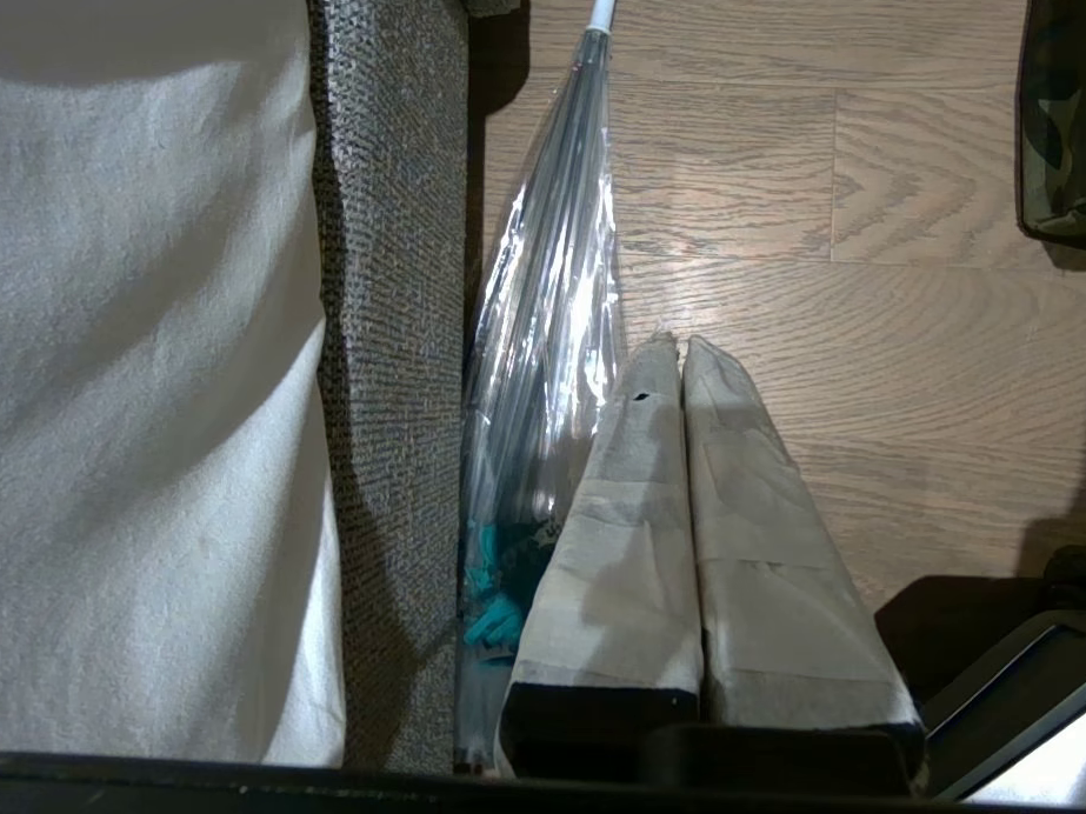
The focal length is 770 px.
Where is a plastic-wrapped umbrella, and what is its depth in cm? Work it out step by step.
Position in the image: (539, 380)
Edges: (455, 757), (607, 75)
Apparent span = sqrt((607 - 455)**2 + (757 - 75)**2) = 699 px
True span ~ 47.8 cm
Distance = focal length * true span / apparent span = 770 * 47.8 / 699 = 52.7 cm
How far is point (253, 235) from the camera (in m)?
0.204
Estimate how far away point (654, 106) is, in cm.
57.9
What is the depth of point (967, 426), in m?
0.577
